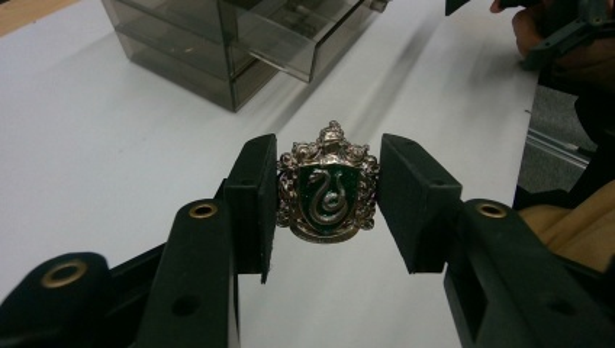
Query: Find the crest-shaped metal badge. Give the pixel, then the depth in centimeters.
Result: (325, 189), 9.1cm
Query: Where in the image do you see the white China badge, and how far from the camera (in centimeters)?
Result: This photo doesn't show any white China badge.
